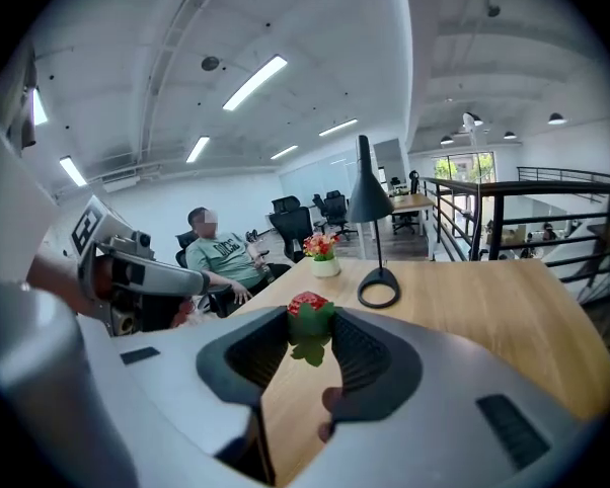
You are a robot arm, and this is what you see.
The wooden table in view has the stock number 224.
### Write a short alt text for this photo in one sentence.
A gripper holds a red and green object over a wooden table in a bright office, with a seated person in the background.

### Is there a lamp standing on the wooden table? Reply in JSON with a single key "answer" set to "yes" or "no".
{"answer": "yes"}

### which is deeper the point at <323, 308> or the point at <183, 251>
The point at <183, 251>

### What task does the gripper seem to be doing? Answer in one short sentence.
The gripper seems to be picking up or moving a red and green object that looks like a strawberry.

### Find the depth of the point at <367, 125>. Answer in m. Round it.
3.7 m

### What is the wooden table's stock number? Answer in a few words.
Stock number 224

